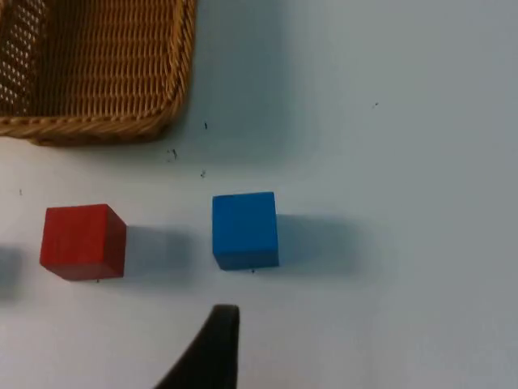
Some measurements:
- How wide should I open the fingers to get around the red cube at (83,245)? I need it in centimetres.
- 6.6 cm
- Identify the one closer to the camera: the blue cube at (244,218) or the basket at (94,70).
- The blue cube
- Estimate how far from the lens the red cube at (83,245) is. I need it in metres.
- 0.385 m
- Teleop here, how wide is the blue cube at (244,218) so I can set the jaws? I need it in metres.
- 0.049 m
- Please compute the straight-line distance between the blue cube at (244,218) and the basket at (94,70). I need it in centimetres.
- 25.5 cm
